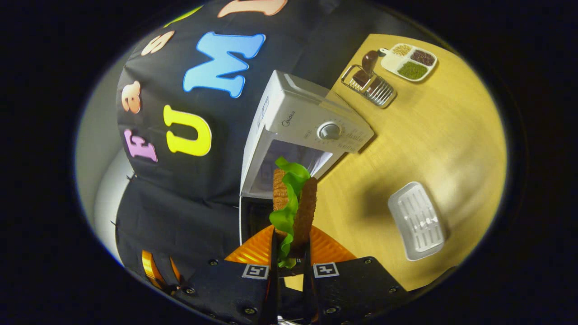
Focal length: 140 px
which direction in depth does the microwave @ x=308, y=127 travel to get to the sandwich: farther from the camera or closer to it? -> closer
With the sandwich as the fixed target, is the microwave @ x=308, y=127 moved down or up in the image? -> down
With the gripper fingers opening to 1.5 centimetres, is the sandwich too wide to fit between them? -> yes
